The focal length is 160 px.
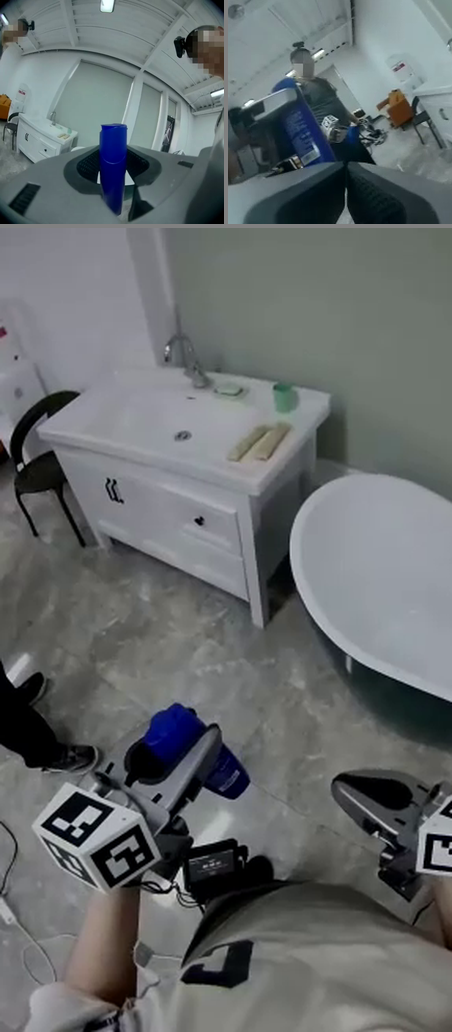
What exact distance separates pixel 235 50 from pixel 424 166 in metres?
3.327

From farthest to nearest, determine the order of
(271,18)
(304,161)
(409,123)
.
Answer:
(409,123)
(271,18)
(304,161)

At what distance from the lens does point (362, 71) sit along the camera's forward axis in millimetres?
4278

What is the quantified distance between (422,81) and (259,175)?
2559mm

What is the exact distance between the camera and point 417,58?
200.8 centimetres

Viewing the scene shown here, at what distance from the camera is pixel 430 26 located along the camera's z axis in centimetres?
131.0

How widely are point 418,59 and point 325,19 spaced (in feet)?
7.339

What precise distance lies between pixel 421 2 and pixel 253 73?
3697mm

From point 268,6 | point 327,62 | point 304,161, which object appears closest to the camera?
point 304,161

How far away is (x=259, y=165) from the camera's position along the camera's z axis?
0.755ft

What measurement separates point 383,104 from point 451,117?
3.174 metres

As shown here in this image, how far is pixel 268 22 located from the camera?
223.1 cm

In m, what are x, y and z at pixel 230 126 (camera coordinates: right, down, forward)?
(-0.169, 0.027, 0.222)

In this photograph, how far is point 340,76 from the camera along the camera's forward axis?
171.64 inches

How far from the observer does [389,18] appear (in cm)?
195.7

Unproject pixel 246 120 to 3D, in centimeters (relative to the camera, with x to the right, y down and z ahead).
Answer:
(-14.9, 1.7, 23.5)

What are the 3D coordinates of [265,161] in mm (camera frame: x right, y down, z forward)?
(-119, 80, 241)

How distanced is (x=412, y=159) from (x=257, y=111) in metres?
2.105

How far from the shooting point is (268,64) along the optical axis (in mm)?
3514

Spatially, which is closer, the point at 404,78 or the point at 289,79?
the point at 289,79

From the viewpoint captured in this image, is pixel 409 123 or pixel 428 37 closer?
pixel 428 37

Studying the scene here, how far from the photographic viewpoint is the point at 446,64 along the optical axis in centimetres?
147.7
